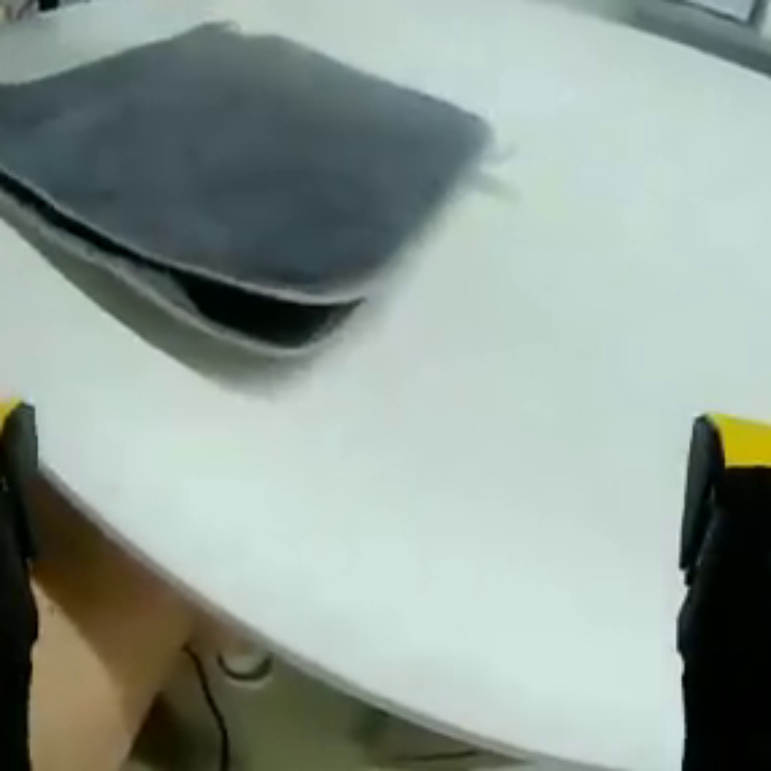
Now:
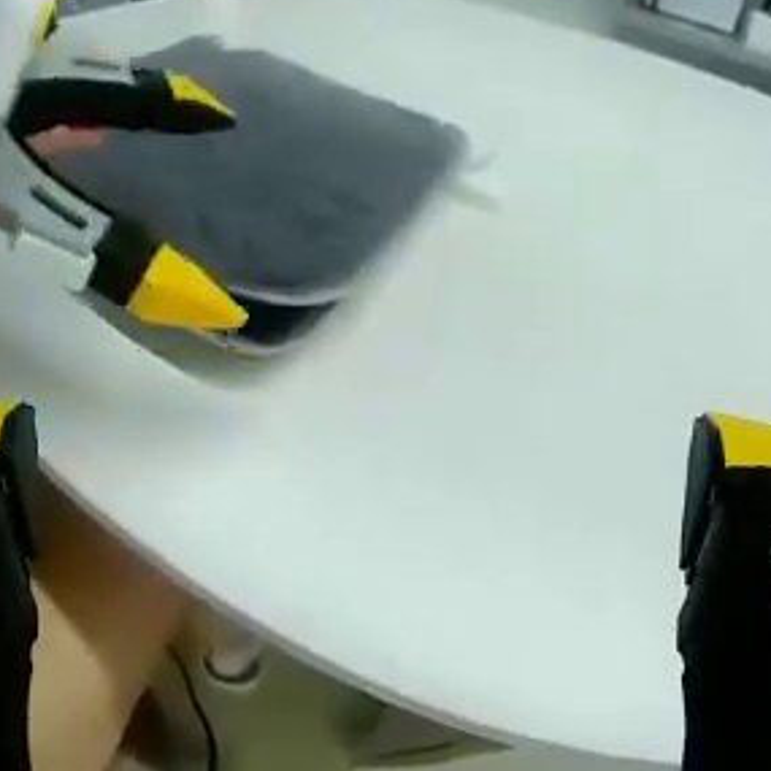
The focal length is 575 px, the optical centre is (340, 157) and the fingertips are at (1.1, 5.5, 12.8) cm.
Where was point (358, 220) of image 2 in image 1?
[378, 214]
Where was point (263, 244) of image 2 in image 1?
[281, 240]
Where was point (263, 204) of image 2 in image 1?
[281, 197]
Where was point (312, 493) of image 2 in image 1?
[332, 502]
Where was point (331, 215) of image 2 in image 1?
[350, 208]
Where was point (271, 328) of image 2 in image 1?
[292, 328]
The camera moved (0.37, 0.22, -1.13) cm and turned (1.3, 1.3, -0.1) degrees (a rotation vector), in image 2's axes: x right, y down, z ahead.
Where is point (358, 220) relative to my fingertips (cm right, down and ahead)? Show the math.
Same point in image 1: (378, 214)
Lens distortion: small
With the camera's turn undone = (378, 214) rotated by (-1.3, -1.3, 0.1) degrees = (365, 227)
Shift in x = 365 - 358 = 7 px, too small to triangulate
Estimated depth ≈ 36.6 cm
Right of the camera = (x - centre x) × depth / focal length = (358 - 340) × 36.6 / 575 = 1.1 cm
Down from the camera = (y - centre y) × depth / focal length = (220 - 157) × 36.6 / 575 = 4.0 cm
From the fingertips = (right, down, depth) - fingertips = (1.1, 4.0, 36.6) - (1.1, 5.5, 12.8) = (0.0, -1.5, 23.8) cm
Between the fingers? no
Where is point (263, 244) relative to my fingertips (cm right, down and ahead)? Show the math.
Same point in image 1: (281, 240)
Lens distortion: small
With the camera's turn undone = (281, 240) rotated by (-1.3, -1.3, 0.1) degrees = (267, 253)
Shift in y = 253 - 244 = 9 px, too small to triangulate
Estimated depth ≈ 33.2 cm
Right of the camera = (x - centre x) × depth / focal length = (263 - 340) × 33.2 / 575 = -4.4 cm
Down from the camera = (y - centre y) × depth / focal length = (244 - 157) × 33.2 / 575 = 5.0 cm
From the fingertips = (right, down, depth) - fingertips = (-4.4, 5.0, 33.2) - (1.1, 5.5, 12.8) = (-5.5, -0.5, 20.4) cm
Between the fingers? no
